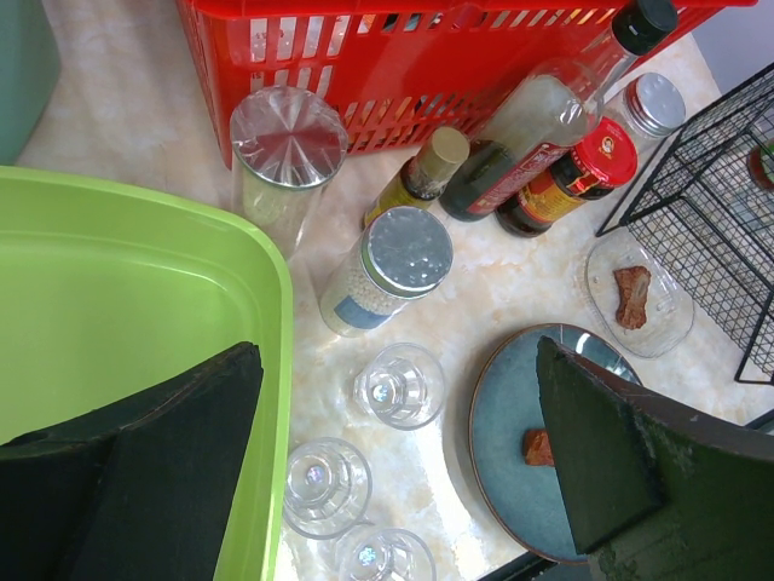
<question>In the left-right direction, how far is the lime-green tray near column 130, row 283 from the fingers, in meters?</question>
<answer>left: 0.207 meters</answer>
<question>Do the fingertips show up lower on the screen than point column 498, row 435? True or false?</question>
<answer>false</answer>
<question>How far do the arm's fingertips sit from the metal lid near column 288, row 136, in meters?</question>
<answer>roughly 0.180 meters</answer>
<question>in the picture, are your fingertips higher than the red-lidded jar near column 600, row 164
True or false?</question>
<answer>false</answer>
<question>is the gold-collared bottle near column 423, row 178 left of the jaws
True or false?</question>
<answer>false</answer>
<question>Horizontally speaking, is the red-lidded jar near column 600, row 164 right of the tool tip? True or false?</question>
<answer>true</answer>
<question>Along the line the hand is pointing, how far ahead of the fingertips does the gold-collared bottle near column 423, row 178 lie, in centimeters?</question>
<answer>roughly 19.7 centimeters</answer>
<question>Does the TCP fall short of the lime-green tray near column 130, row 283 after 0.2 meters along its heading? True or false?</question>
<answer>false</answer>
